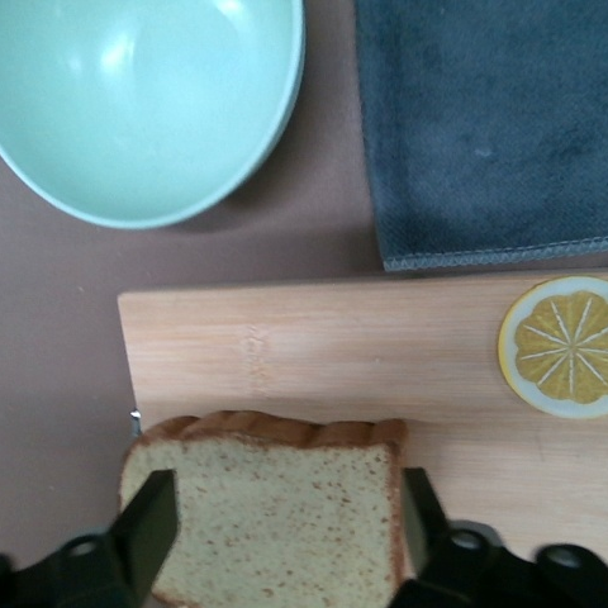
Of the round yellow lemon slice and the folded dark grey cloth seen at (536, 126), the object farther from the gripper's fingertips is the folded dark grey cloth.
Given the pale mint-green bowl seen at (123, 101) and the wooden cutting board seen at (332, 348), the object more distant from the gripper's fingertips is the pale mint-green bowl.
